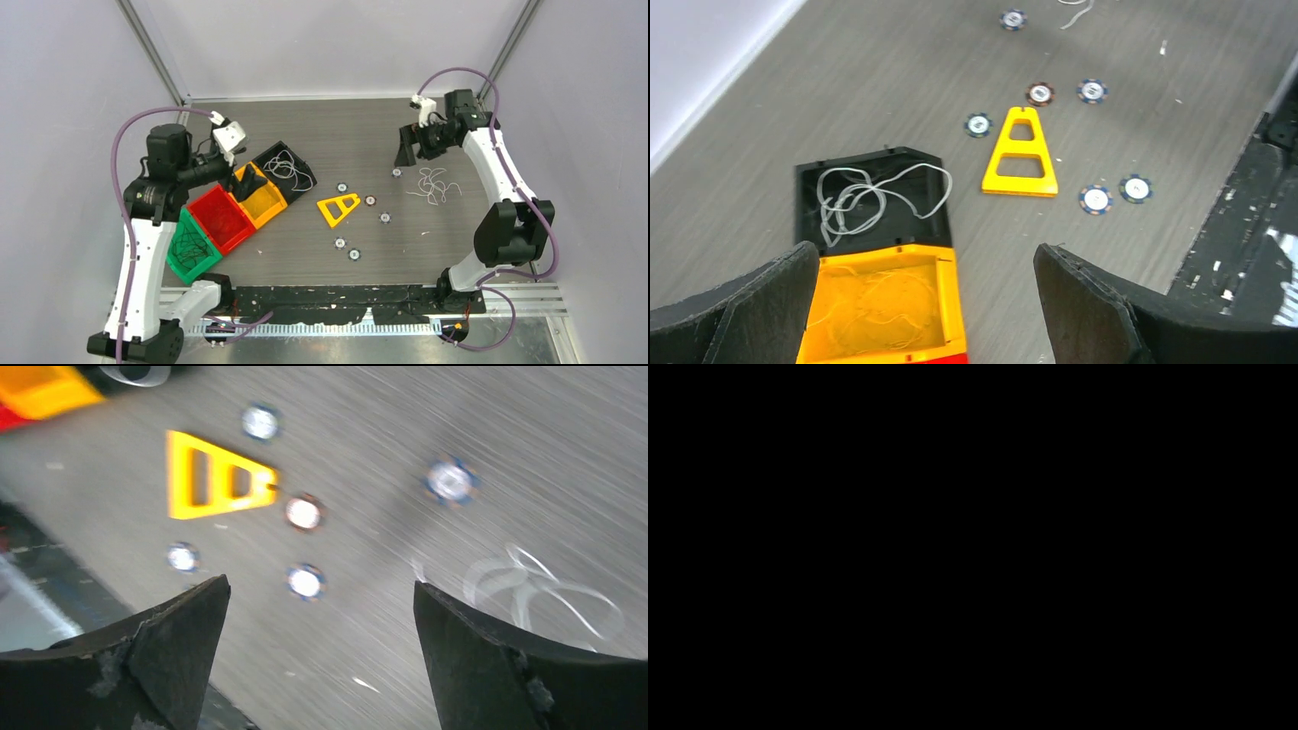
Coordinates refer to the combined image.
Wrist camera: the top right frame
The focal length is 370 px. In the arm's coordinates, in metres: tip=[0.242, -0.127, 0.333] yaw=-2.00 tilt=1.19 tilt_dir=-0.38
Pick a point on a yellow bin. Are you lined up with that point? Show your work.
Yellow bin: pixel (923, 331)
Spot straight below the gripper: (968, 300)
Gap right in the picture ≈ -0.056 m
Gap up in the picture ≈ -0.038 m
Picture right, in the arm's axes = (cos(yaw), sin(yaw)) = (cos(-2.00), sin(-2.00)) = (-0.416, -0.909)
Picture up, in the arm's axes = (-sin(yaw), cos(yaw)) = (0.909, -0.416)
Move = gap right × picture right + gap up × picture up = -0.056 × (-0.416, -0.909) + (-0.038) × (0.909, -0.416) = (-0.011, 0.067) m
Target = tip + move = (0.242, -0.127) + (-0.011, 0.067) = (0.231, -0.060) m
Length of the move = √((-0.011)² + 0.067²) = 0.068 m
Lined up (within 0.02 m)? 0.068 ≥ 0.02, so no
